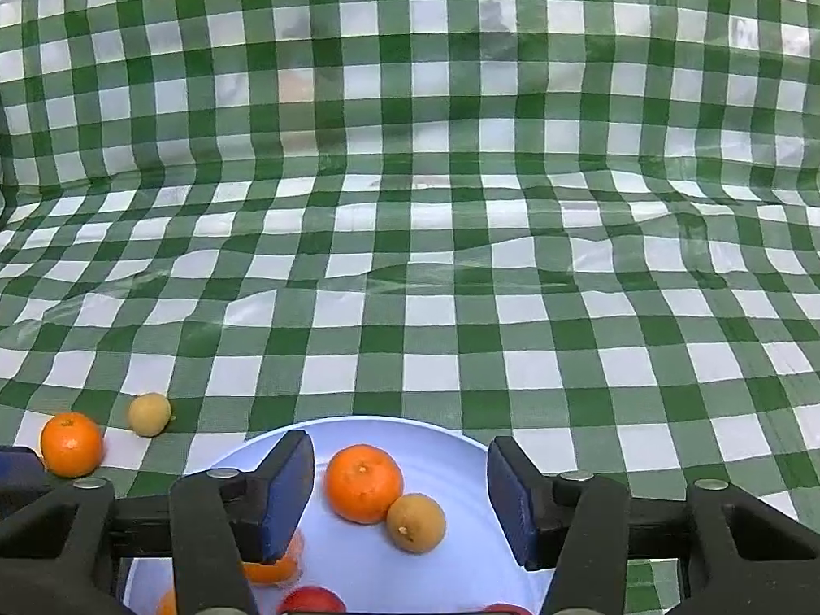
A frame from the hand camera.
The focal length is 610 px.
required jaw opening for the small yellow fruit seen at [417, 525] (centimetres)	2.7
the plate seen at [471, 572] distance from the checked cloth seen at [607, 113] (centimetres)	42.8
